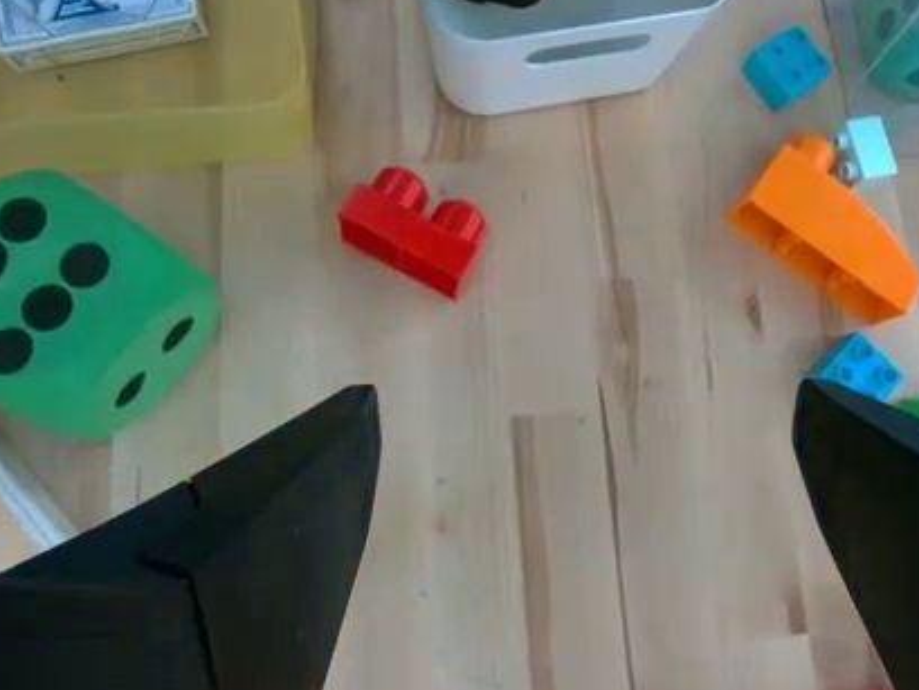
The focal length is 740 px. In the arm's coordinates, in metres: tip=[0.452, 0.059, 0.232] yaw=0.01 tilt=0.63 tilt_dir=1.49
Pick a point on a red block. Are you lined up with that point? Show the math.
Red block: pixel (428, 246)
Going straight down, the gripper lands at: (523, 474)
Error right in the image ≈ -0.045 m
Error up in the image ≈ 0.096 m
Image right, in the arm's axes = (cos(yaw), sin(yaw)) = (cos(0.01), sin(0.01)) = (1.000, 0.010)
Image up, in the arm's axes = (-sin(yaw), cos(yaw)) = (-0.010, 1.000)
Move = error right · image right + error up · image up = -0.045 · (1.000, 0.010) + 0.096 · (-0.010, 1.000) = (-0.046, 0.096) m
New position = tip + move = (0.452, 0.059) + (-0.046, 0.096) = (0.406, 0.155) m
Distance to move = √((-0.046)² + 0.096²) = 0.106 m
Lined up (within 0.02 m)? 0.106 ≥ 0.02, so no
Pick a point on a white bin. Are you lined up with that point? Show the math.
White bin: pixel (587, 46)
Going straight down, the gripper lands at: (523, 474)
Error right in the image ≈ 0.023 m
Error up in the image ≈ 0.179 m
Image right, in the arm's axes = (cos(yaw), sin(yaw)) = (cos(0.01), sin(0.01)) = (1.000, 0.010)
Image up, in the arm's axes = (-sin(yaw), cos(yaw)) = (-0.010, 1.000)
Move = error right · image right + error up · image up = 0.023 · (1.000, 0.010) + 0.179 · (-0.010, 1.000) = (0.021, 0.179) m
New position = tip + move = (0.452, 0.059) + (0.021, 0.179) = (0.473, 0.238) m
Distance to move = √(0.021² + 0.179²) = 0.180 m
Lined up (within 0.02 m)? 0.180 ≥ 0.02, so no
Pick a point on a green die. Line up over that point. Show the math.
Green die: pixel (57, 311)
Going straight down, the gripper lands at: (523, 474)
Error right in the image ≈ -0.170 m
Error up in the image ≈ 0.051 m
Image right, in the arm's axes = (cos(yaw), sin(yaw)) = (cos(0.01), sin(0.01)) = (1.000, 0.010)
Image up, in the arm's axes = (-sin(yaw), cos(yaw)) = (-0.010, 1.000)
Move = error right · image right + error up · image up = -0.170 · (1.000, 0.010) + 0.051 · (-0.010, 1.000) = (-0.171, 0.049) m
New position = tip + move = (0.452, 0.059) + (-0.171, 0.049) = (0.281, 0.108) m
Distance to move = √((-0.171)² + 0.049²) = 0.178 m
Already lined up (within 0.02 m)? 0.178 ≥ 0.02, so no
